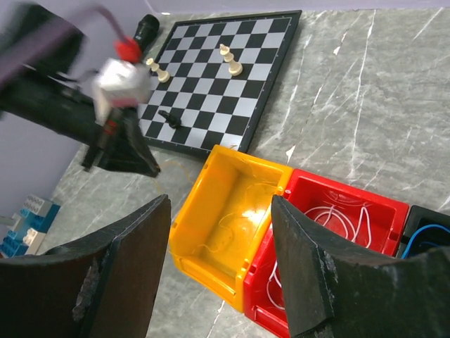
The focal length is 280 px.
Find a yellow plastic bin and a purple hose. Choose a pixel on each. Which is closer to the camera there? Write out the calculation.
Yellow plastic bin: pixel (221, 224), depth ≈ 42.2 cm
Purple hose: pixel (44, 40), depth ≈ 29.0 cm
Comparison: 29.0 < 42.2
Closer: purple hose
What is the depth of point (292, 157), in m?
0.417
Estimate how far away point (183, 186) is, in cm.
48.3
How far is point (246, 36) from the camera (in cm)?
53.3
